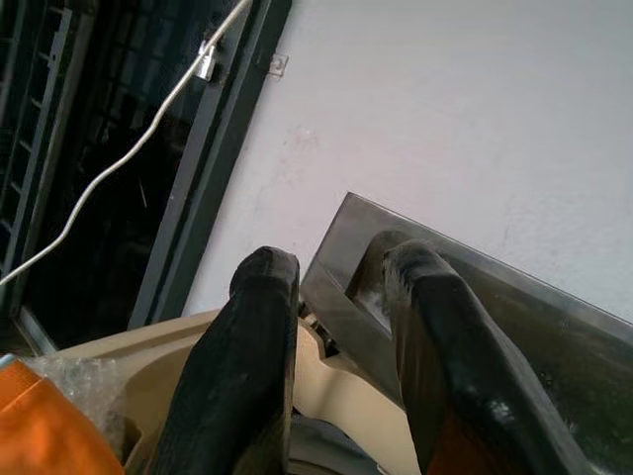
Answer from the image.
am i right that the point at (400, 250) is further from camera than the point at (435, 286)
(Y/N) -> Y
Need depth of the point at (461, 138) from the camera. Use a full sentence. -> The estimated depth of the point at (461, 138) from the camera is 52.7cm.
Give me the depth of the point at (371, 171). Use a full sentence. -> The point at (371, 171) appears at a camera distance of 59.2cm.
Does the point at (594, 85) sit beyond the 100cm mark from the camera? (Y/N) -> N
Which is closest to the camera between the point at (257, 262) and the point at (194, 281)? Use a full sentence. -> Of the point at (257, 262) and the point at (194, 281), nearest the camera position is the point at (257, 262).
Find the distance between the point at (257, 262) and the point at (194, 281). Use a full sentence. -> The point at (257, 262) and the point at (194, 281) sit about 74.5cm from each other.
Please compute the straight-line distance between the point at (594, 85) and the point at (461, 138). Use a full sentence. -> Taking depth into account, the point at (594, 85) and the point at (461, 138) are 14.9cm apart.
